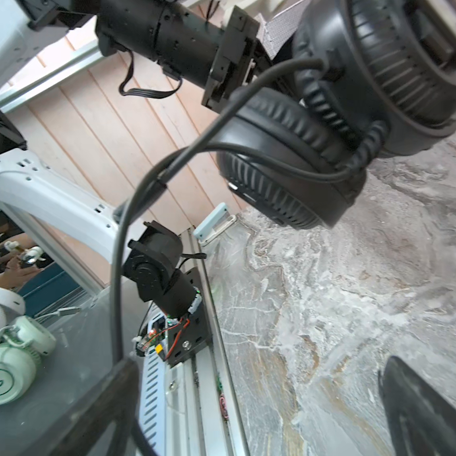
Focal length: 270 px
1. distance from fingertips to the earcup @ (273, 125)? (in metres)
0.100
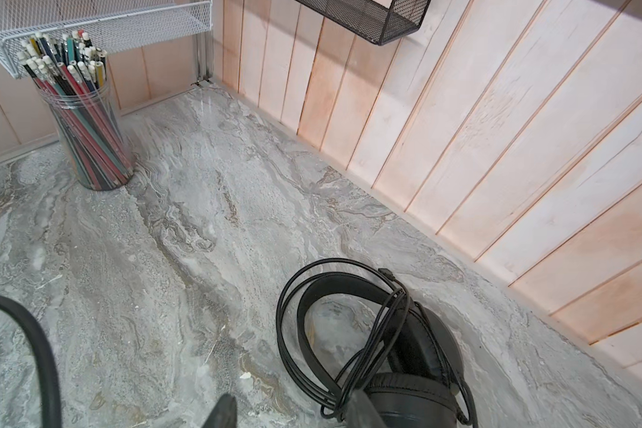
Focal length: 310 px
2. distance from fingertips to the headset @ (412, 394)? (in metres)
0.243
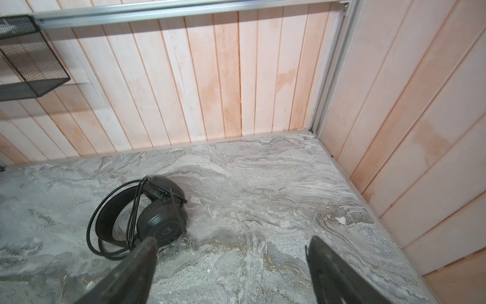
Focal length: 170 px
3. distance from fingertips to the headset @ (162, 219)? (in metres)
0.280
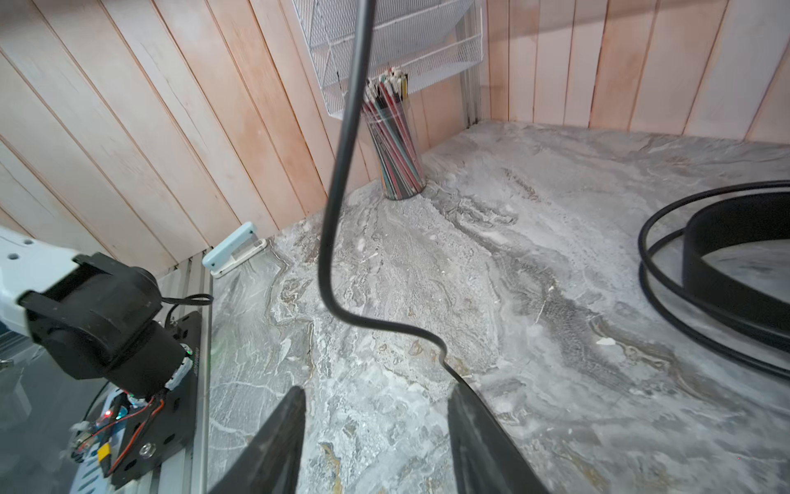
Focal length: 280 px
4. distance from fingertips to the pencil jar @ (388, 119)? (in metres)
0.413
